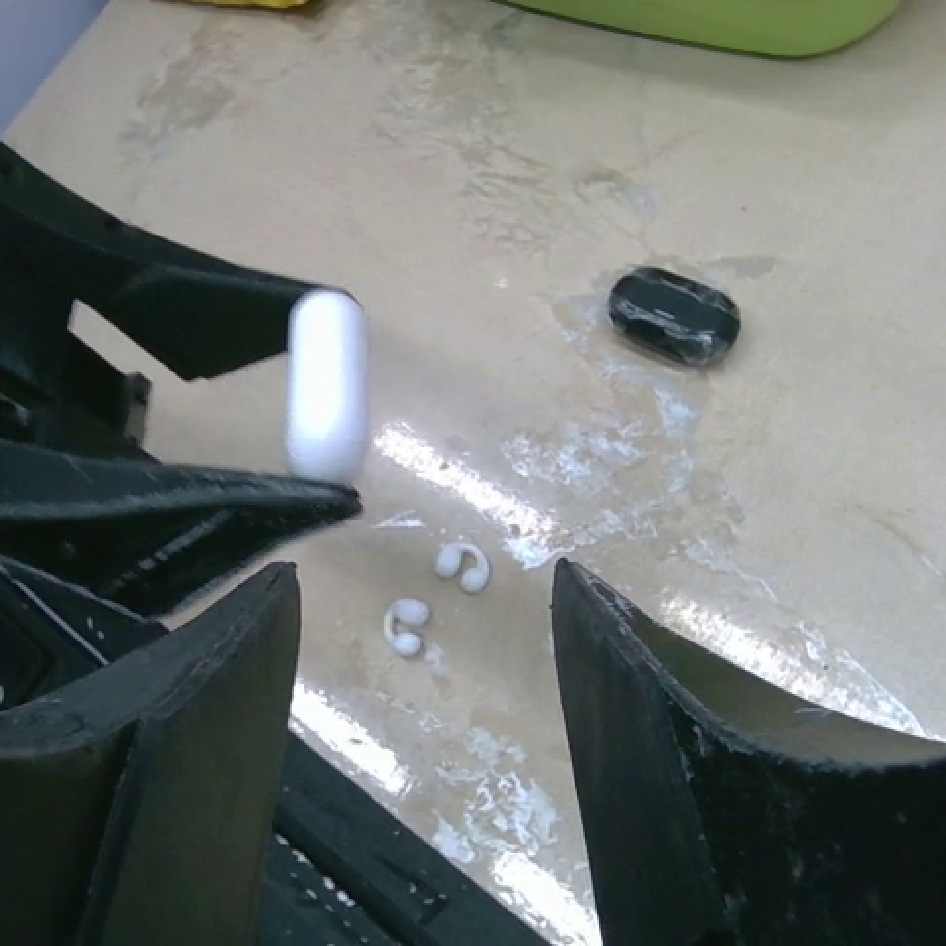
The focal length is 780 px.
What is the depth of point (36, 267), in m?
0.236
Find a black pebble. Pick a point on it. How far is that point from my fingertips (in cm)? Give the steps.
Where the fingertips would meet: at (422, 578), depth ≈ 14.9 cm
Black pebble: at (665, 314), depth ≈ 38.0 cm
Forward = object depth - fingertip depth = 38.0 - 14.9 = 23.1 cm
Right of the fingertips ≈ 11.7 cm
Down from the fingertips ≈ -10.2 cm
Total distance = √(forward² + right² + down²) = √(23.1² + 11.7² + (-10.2)²) = 27.8 cm
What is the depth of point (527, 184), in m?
0.456
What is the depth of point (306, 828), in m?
0.371
